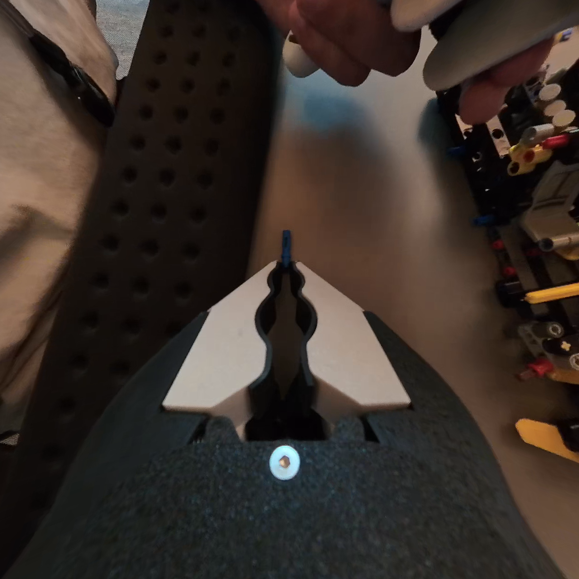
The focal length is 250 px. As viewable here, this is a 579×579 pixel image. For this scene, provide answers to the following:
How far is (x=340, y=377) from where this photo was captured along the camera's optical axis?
0.233 feet

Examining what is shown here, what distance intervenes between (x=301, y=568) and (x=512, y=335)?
0.162 metres

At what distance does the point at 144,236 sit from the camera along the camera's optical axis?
14.0cm

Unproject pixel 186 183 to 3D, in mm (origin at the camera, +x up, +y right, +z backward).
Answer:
(62, -60, -145)

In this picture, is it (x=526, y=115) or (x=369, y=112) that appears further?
(x=369, y=112)

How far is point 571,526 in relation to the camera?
0.122 metres

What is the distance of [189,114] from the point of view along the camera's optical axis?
0.155 m

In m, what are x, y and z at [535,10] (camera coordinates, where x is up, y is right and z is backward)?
(0.088, 0.077, -0.079)

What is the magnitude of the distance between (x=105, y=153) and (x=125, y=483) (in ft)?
0.587

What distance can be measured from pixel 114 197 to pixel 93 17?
0.152m

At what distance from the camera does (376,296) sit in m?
0.149

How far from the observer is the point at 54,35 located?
151 millimetres

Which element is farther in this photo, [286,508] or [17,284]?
[17,284]

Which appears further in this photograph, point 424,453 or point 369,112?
point 369,112

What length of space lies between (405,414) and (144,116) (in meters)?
0.210

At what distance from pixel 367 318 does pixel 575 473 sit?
5.75 inches

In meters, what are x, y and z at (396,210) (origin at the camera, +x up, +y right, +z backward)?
(0.051, 0.068, -0.159)

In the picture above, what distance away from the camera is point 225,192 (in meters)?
0.145

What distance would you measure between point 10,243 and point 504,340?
0.286 metres

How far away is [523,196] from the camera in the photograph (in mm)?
131

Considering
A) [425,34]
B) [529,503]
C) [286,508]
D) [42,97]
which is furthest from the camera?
[425,34]

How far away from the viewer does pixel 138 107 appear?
158mm

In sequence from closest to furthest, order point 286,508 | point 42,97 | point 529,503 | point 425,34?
point 286,508
point 529,503
point 42,97
point 425,34
